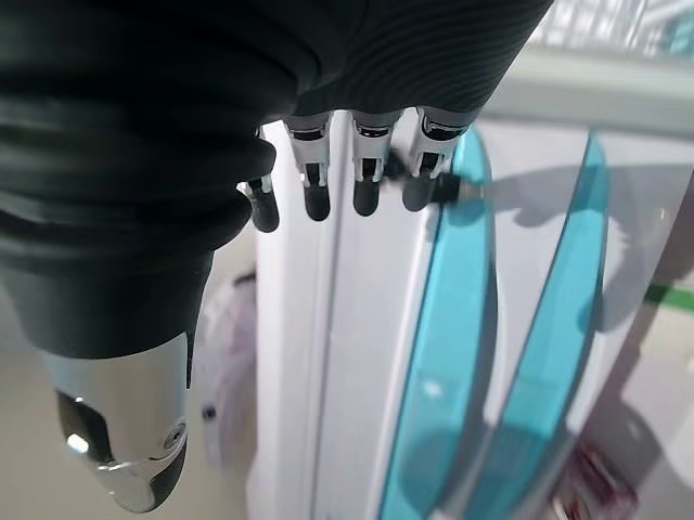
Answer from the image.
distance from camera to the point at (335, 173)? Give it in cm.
19.3 centimetres.
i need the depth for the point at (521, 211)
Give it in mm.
193 millimetres.
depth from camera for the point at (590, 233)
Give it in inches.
7.7 inches.
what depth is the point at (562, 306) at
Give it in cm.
21.5 centimetres.
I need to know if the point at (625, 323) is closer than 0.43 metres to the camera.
Yes.
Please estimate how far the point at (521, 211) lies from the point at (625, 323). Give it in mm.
111 millimetres.
